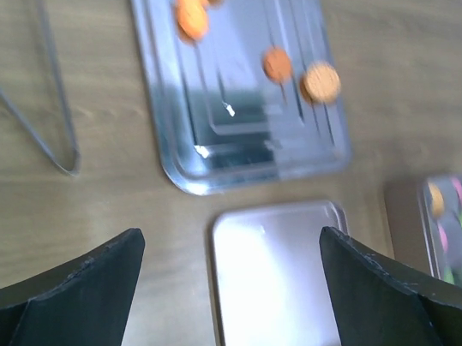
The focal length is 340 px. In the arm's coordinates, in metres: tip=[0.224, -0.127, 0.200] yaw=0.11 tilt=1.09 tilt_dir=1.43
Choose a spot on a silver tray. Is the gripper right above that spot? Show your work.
Silver tray: at (232, 130)
Where the gripper would land: (144, 241)
Gap right in the image: about 0.095 m
Gap up in the image: about 0.126 m
Image right, in the arm's axes = (cos(yaw), sin(yaw)) = (cos(0.11), sin(0.11)) = (0.994, 0.110)
Image up, in the arm's axes = (-sin(yaw), cos(yaw)) = (-0.110, 0.994)
Move = gap right * image right + gap up * image up = 0.095 * (0.994, 0.110) + 0.126 * (-0.110, 0.994) = (0.081, 0.136) m
Target = tip + move = (0.224, -0.127) + (0.081, 0.136) = (0.305, 0.009) m
Length of the move = sqrt(0.081^2 + 0.136^2) = 0.158 m
Lined up (within 0.02 m)? 0.158 >= 0.02, so no
